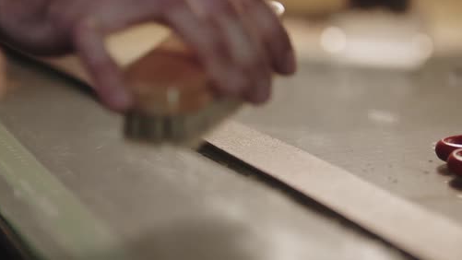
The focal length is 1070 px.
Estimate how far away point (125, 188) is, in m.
0.707
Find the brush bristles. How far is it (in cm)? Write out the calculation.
Position in the image: (177, 124)
Endpoints: (124, 134), (240, 105)
Size in the image = √((240 − 124)² + (134 − 105)²) = 120 px
True size ≈ 7.0 cm
Distance = focal length × true size / size in the image = 1070 × 7.0 / 120 = 62.4 cm
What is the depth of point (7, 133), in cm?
81.9
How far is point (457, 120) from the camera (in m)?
0.904
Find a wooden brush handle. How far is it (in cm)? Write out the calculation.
Position in the image: (171, 79)
Endpoints: (135, 98), (282, 13)
Size in the image = √((282 − 135)² + (98 − 13)²) = 170 px
True size ≈ 9.9 cm
Distance = focal length × true size / size in the image = 1070 × 9.9 / 170 = 62.3 cm
